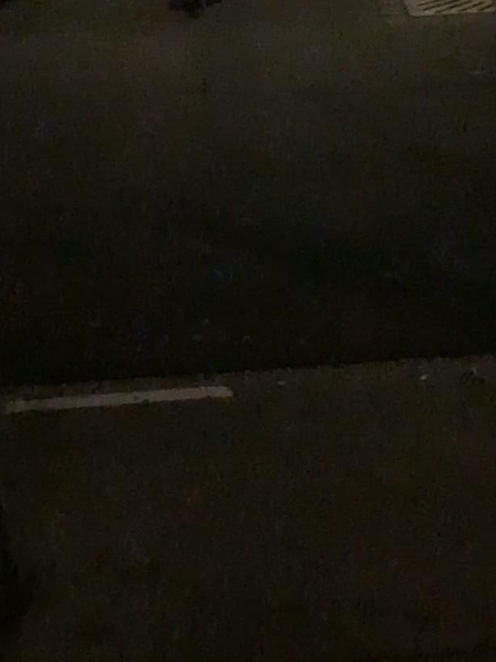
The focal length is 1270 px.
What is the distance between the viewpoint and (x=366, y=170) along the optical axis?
441 centimetres

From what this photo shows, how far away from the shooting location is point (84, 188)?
4472 millimetres

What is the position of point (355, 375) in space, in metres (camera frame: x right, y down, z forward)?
(0.24, 0.10, 2.82)

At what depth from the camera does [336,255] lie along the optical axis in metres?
3.82

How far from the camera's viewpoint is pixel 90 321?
3.57 m

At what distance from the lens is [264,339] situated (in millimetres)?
3363

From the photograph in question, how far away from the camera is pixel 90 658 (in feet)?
6.85

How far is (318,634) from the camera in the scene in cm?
207

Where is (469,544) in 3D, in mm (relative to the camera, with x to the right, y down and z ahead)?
(396, 381, 2245)

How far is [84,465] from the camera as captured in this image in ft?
8.59

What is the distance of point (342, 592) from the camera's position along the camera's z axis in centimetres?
216
